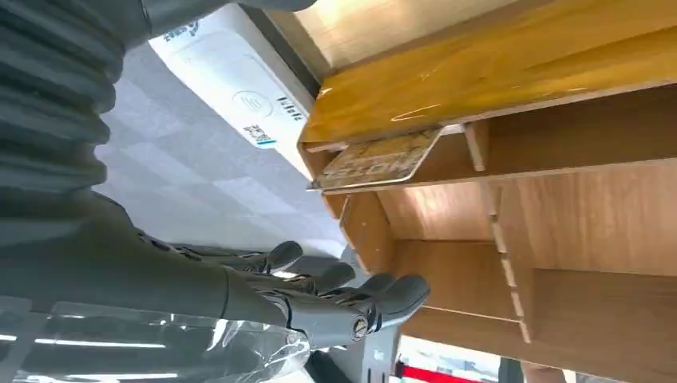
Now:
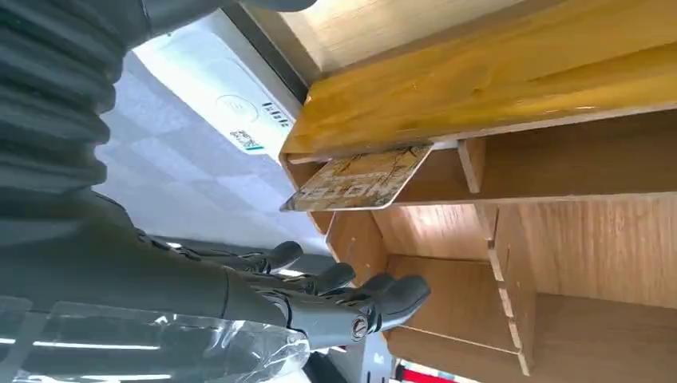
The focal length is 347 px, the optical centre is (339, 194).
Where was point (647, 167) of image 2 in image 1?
[630, 141]
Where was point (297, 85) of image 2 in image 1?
[310, 81]
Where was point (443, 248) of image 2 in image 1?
[448, 231]
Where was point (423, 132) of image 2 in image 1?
[433, 117]
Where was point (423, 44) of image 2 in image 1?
[429, 40]
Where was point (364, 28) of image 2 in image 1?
[374, 26]
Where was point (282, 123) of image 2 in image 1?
[295, 117]
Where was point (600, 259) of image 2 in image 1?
[592, 234]
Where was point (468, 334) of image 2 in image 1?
[473, 308]
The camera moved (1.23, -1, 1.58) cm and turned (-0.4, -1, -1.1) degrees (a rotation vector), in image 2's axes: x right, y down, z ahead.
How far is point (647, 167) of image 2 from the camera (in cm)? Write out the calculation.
In image 1: (630, 141)
Lens distortion: small
Corrected for the turn = (630, 141) rotated by (0.4, 1, 1.1) degrees = (642, 143)
Parallax in y = 143 - 167 = -24 px
Pixels from centre = 143 - 194 = -51 px
Depth = (focal length × move down - pixels from centre × move ahead) / parallax = (347 × (-1) - (-51) × 1.58) / (-24) = (-347 - (-80.58)) / (-24) = -266.42 / (-24) = 11.1 cm
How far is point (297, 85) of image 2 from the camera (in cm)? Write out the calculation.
In image 1: (310, 81)
Lens distortion: small
Corrected for the turn = (310, 81) rotated by (0.4, 1, 1.1) degrees = (318, 78)
Parallax in x = 318 - 297 = 21 px
Pixels from centre = 318 - 339 = -21 px
Depth = (focal length × move right - pixels from centre × move ahead) / parallax = (347 × 1.23 - (-21) × 1.58) / 21 = (426.81 - (-33.18)) / 21 = 459.99 / 21 = 21.9 cm
